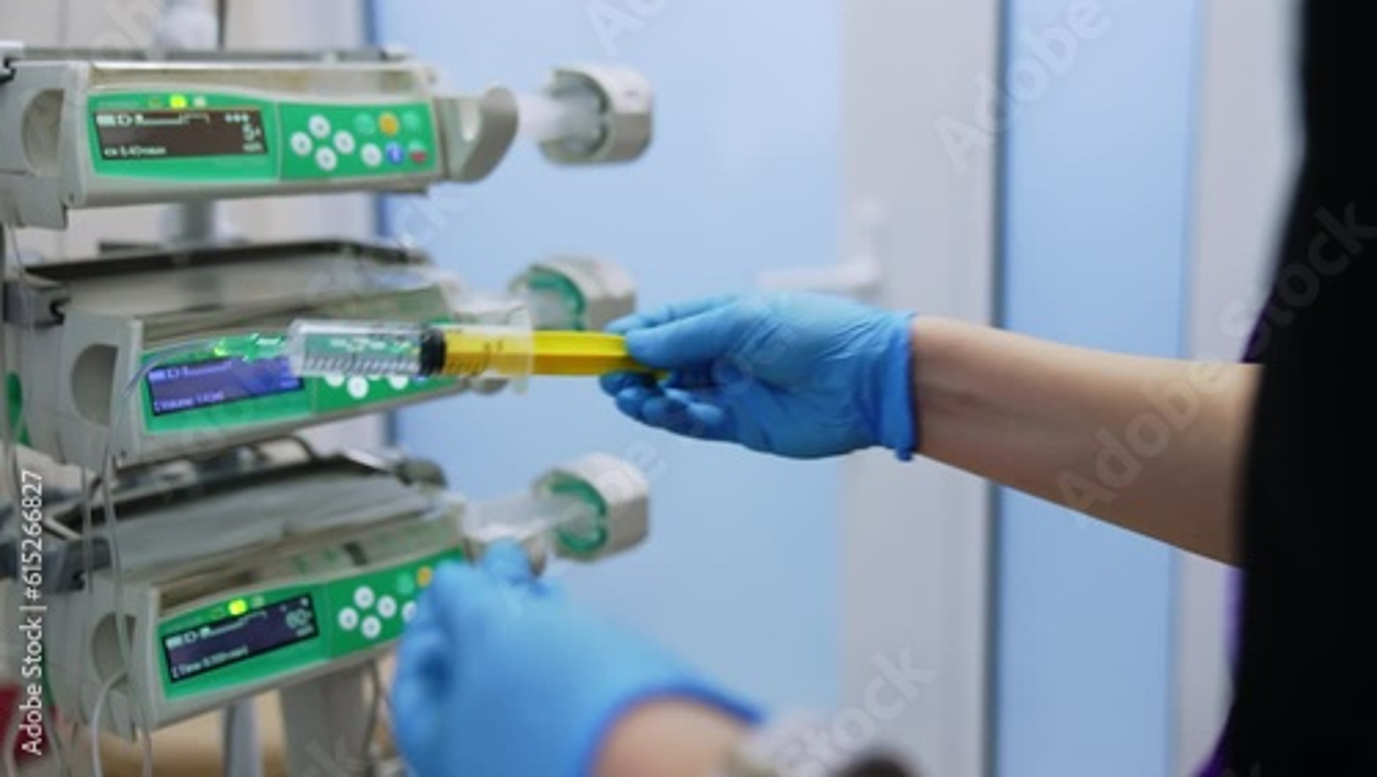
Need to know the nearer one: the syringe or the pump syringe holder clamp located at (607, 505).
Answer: syringe
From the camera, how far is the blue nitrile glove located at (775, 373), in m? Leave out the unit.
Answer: 1.26
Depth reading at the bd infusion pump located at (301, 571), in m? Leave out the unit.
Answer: 1.21
